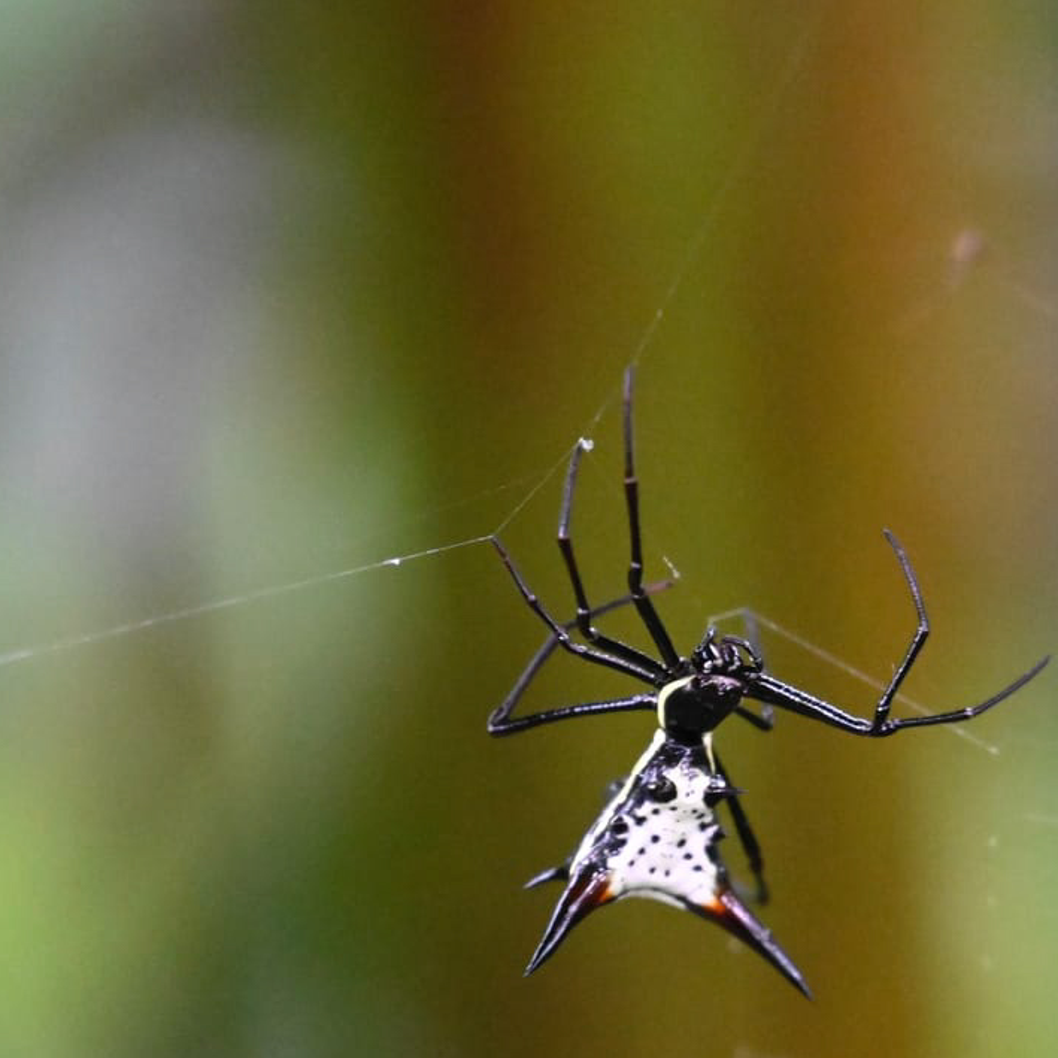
<question>Does the spider at <684, 740> have a width larger than 4 centimeters? (yes/no)</question>
<answer>No</answer>
